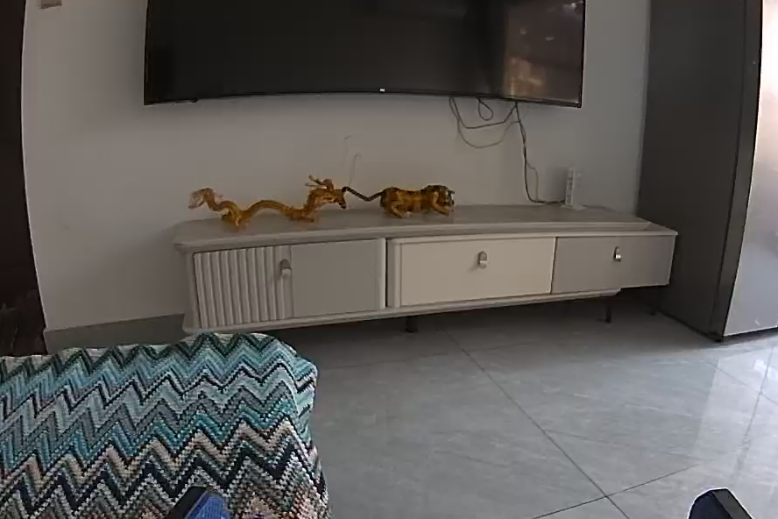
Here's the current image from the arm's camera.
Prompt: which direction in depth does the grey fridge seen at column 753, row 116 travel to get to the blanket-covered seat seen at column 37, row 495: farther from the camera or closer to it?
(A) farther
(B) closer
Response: B

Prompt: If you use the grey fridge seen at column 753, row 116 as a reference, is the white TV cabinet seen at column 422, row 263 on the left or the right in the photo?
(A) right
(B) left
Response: B

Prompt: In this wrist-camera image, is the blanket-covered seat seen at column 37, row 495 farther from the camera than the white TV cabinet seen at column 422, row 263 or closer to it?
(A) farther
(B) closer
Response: B

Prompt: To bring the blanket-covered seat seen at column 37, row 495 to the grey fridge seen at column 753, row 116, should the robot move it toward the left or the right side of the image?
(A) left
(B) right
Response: B

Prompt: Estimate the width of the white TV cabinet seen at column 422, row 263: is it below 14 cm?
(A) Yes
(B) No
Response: B

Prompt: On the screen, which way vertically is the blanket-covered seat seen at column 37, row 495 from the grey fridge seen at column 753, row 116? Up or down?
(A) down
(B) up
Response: A

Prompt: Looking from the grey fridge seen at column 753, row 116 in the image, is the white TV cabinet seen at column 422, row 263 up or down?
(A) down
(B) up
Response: A

